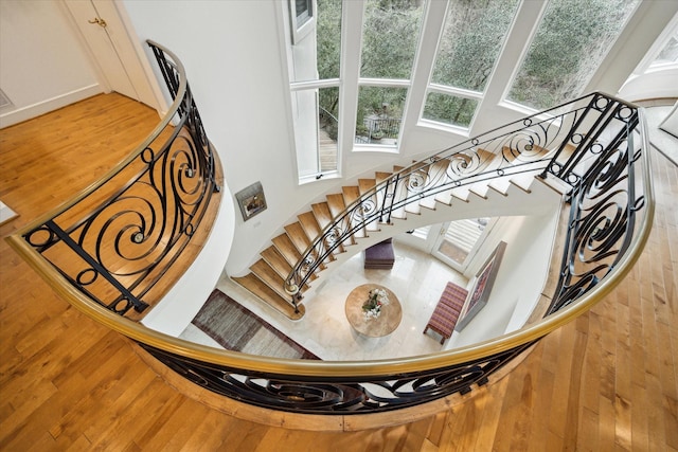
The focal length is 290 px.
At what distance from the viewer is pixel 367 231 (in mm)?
4984

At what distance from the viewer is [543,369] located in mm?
1751

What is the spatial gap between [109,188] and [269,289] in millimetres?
3560

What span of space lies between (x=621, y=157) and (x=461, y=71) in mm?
3205

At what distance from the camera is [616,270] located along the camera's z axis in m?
1.21

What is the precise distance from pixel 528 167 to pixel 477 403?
3377 millimetres

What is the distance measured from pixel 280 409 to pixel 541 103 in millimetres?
5333

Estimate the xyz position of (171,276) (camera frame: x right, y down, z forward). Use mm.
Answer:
(-1139, 345, 2000)

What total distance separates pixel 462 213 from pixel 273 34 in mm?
3553

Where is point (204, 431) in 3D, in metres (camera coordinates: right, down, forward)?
(-0.69, 1.06, 1.53)

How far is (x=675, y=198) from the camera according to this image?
3.00m

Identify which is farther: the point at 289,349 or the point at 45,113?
the point at 289,349

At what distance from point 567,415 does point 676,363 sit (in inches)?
33.3

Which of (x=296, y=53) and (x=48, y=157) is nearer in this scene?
(x=48, y=157)

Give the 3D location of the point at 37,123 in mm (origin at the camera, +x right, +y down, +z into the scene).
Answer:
(-3584, -1222, 3506)

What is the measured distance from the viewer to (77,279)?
1.39 m

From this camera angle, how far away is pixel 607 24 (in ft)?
11.9

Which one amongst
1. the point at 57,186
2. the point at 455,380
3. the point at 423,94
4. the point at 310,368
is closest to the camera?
the point at 310,368

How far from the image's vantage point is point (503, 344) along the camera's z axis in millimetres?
1062

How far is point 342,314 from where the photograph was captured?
5949 millimetres

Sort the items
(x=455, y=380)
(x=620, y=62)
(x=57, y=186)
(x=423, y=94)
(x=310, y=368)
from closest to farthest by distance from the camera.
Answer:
(x=310, y=368) → (x=455, y=380) → (x=57, y=186) → (x=620, y=62) → (x=423, y=94)

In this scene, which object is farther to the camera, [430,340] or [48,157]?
[430,340]

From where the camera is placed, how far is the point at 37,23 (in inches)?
126
